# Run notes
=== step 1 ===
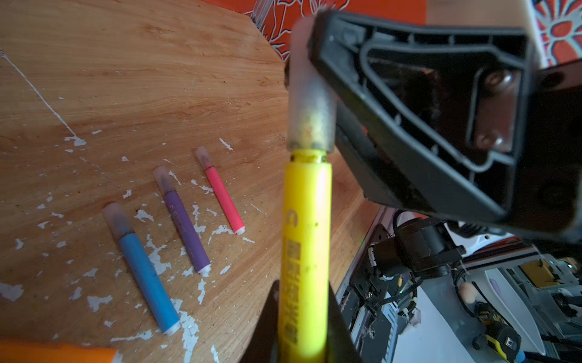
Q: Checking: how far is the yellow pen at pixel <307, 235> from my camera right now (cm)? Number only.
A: 5.6
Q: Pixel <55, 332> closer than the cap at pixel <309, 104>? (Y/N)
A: N
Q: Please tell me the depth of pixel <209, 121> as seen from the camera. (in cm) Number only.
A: 35.2
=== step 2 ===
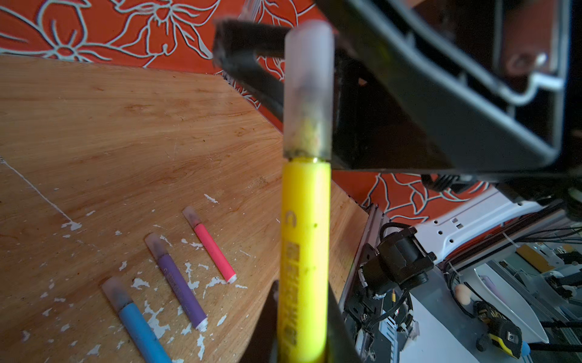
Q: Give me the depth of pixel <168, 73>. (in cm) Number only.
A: 58.8
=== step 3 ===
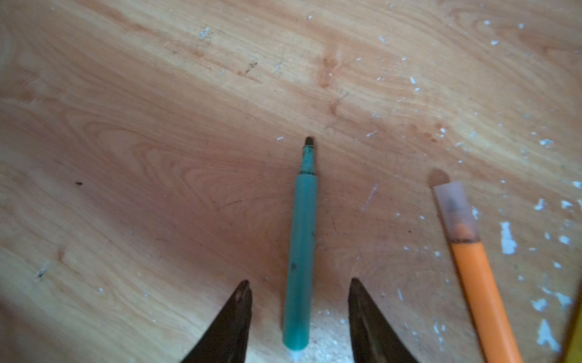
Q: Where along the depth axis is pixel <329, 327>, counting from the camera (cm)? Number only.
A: 12.7
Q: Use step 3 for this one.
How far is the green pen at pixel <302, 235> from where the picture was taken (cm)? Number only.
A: 12.5
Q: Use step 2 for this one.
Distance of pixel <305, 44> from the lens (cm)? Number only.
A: 5.6
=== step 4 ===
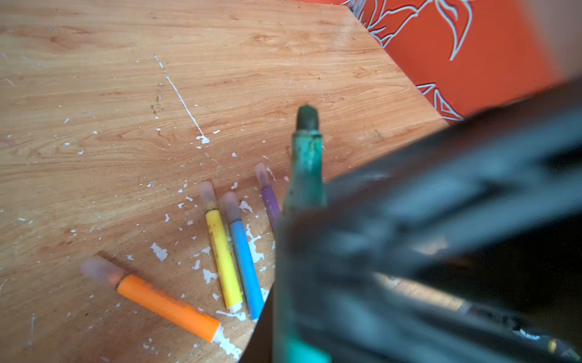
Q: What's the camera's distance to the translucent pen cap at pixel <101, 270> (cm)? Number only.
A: 18.0
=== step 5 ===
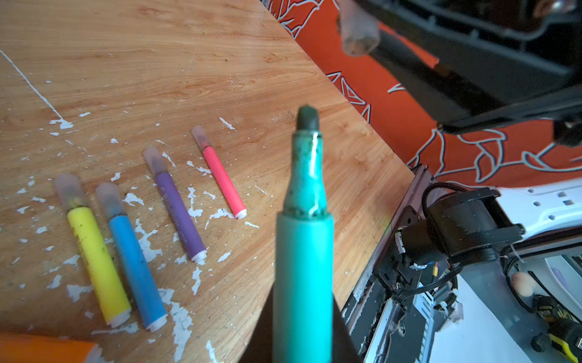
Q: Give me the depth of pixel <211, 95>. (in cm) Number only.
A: 33.5
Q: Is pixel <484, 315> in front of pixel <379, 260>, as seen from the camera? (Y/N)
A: N
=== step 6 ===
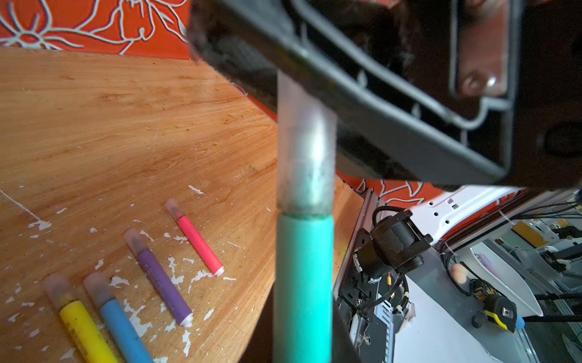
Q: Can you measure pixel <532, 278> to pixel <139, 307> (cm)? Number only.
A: 137.1
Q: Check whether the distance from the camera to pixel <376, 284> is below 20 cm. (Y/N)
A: N
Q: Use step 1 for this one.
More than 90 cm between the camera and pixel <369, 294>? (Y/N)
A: N
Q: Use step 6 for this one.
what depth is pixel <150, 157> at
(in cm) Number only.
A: 36.1
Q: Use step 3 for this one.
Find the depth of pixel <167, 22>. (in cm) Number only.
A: 16.7
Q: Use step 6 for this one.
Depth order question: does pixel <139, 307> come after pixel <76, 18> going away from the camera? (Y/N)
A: N
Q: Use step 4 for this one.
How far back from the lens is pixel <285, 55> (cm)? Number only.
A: 42.8
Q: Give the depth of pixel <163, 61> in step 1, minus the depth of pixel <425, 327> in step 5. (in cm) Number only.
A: 5.8
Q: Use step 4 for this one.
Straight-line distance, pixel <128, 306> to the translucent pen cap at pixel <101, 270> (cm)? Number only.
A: 3.8
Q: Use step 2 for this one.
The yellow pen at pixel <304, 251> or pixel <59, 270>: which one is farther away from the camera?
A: pixel <59, 270>
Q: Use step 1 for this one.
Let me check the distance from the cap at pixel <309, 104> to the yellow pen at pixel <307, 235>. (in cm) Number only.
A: 3.5
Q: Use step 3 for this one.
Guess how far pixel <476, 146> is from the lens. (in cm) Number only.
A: 14.7
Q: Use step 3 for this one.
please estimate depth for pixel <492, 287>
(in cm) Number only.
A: 11.9
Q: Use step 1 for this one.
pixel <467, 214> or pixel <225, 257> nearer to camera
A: pixel <467, 214>
